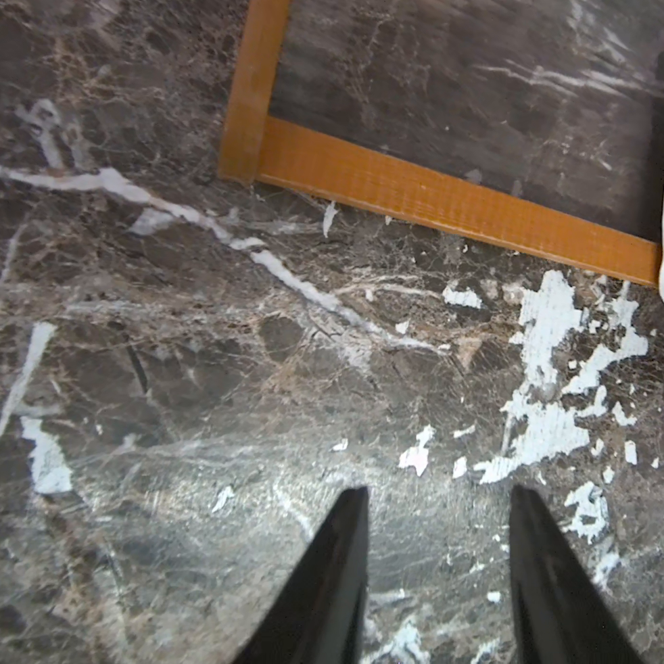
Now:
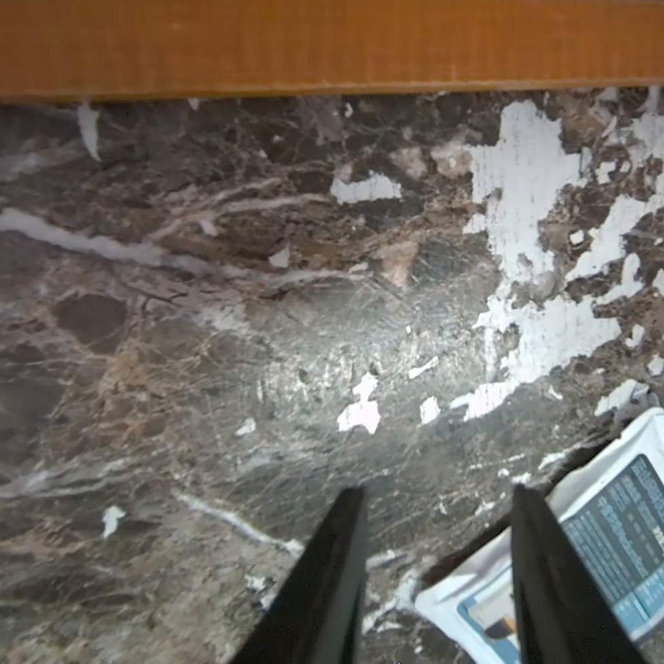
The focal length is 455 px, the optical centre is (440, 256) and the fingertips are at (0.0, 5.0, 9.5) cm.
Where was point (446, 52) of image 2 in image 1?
[539, 235]
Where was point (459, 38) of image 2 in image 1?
[546, 229]
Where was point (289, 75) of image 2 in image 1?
[466, 225]
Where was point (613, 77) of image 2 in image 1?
[613, 270]
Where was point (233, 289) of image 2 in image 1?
[368, 339]
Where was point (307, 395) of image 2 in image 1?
[387, 430]
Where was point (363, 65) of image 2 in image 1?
[500, 230]
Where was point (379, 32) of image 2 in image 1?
[511, 216]
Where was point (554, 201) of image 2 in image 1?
[563, 336]
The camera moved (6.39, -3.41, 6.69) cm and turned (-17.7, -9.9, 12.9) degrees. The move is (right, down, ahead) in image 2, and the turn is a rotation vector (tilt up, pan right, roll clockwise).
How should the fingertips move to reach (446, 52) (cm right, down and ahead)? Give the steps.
Same point in image 1: (539, 235)
Lens distortion: small
Without the rotation = (539, 235) rotated by (17.7, 9.9, -12.9) degrees = (611, 48)
Parallax in x = 611 - 446 = 165 px
Pixels from centre = 611 - 440 = 171 px
Depth = (focal length * move right - pixels from centre * move ahead) / parallax = (455 * 6.39 - 171 * 6.69) / 165 = (2907.45 - 1143.99) / 165 = 1763.46 / 165 = 10.7 cm
Right of the camera: about 0.1 cm
Down from the camera: about -4.5 cm
From the fingertips = (right, down, depth) - fingertips = (0.1, -4.5, 10.7) - (0.0, 5.0, 9.5) = (0.1, -9.5, 1.2) cm
Between the fingers? no
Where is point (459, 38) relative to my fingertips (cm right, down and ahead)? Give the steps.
Same point in image 1: (546, 229)
Lens distortion: small
Without the rotation = (546, 229) rotated by (17.7, 9.9, -12.9) degrees = (618, 38)
Parallax in x = 618 - 459 = 159 px
Pixels from centre = 618 - 440 = 178 px
Depth = (focal length * move right - pixels from centre * move ahead) / parallax = (455 * 6.39 - 178 * 6.69) / 159 = (2907.45 - 1190.82) / 159 = 1716.63 / 159 = 10.8 cm
Right of the camera: about 0.4 cm
Down from the camera: about -4.9 cm
From the fingertips = (right, down, depth) - fingertips = (0.4, -4.9, 10.8) - (0.0, 5.0, 9.5) = (0.4, -9.9, 1.3) cm
Between the fingers? no
